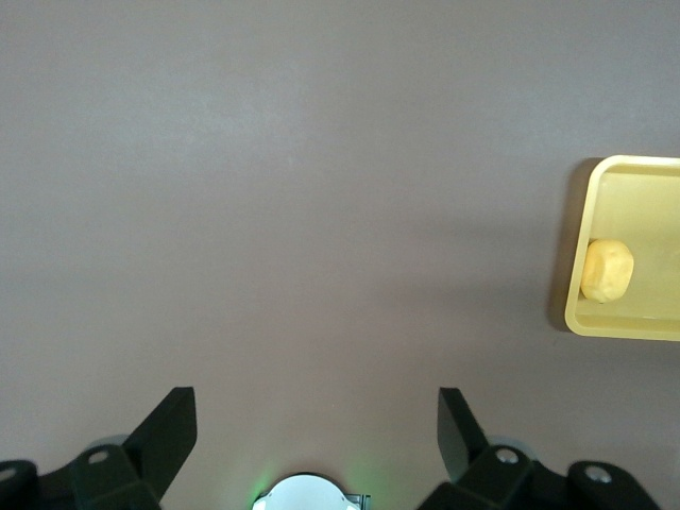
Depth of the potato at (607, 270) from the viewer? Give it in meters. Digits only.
0.565

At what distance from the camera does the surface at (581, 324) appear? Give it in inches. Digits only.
23.8

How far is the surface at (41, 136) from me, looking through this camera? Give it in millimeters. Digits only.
595

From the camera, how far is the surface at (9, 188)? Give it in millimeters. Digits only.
613

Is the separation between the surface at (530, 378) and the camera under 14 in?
no

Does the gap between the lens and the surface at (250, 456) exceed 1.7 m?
no

